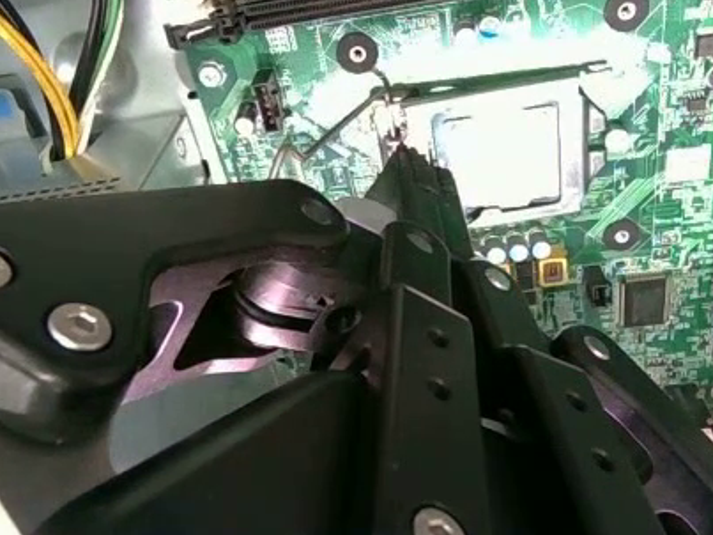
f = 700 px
I need to know: is the spot at pixel (397, 201) over 36 centimeters from the camera?
A. Yes
B. No
B.
Has the spot at pixel (556, 222) got more than 40 centimeters of space between it and the camera?
A. No
B. Yes
A.
Is the distance from the camera to the spot at pixel (128, 211) smaller than the distance from the camera to the spot at pixel (264, 514)?
A. No
B. Yes
A.
